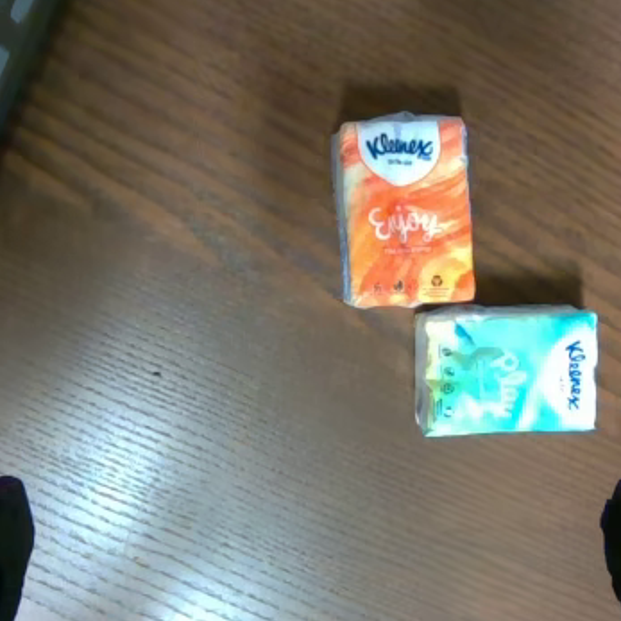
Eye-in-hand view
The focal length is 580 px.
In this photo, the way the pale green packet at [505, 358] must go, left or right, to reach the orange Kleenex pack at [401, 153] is left.
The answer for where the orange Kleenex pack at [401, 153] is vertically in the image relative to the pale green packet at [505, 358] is up.
